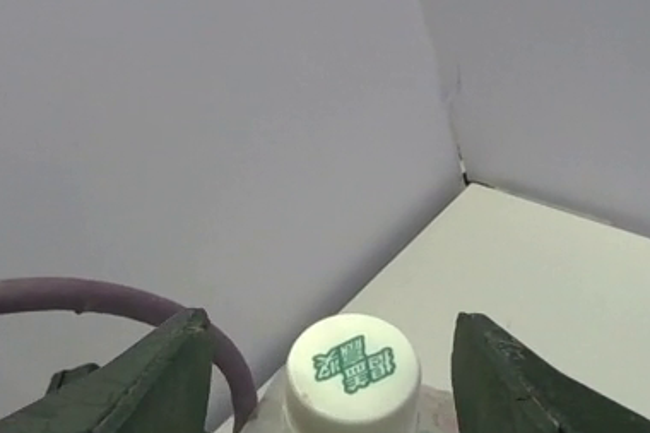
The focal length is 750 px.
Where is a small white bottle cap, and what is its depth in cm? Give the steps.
Pixel: (351, 399)
Edges: (286, 392), (418, 392)
Size in the image = 418 - 286 = 132 px
Physical size ≈ 2.8 cm
Distance from the camera = focal length * physical size / size in the image = 750 * 2.8 / 132 = 15.9 cm
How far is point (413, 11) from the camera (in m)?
0.850
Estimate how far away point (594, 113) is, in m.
0.787
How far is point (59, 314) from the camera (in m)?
0.657
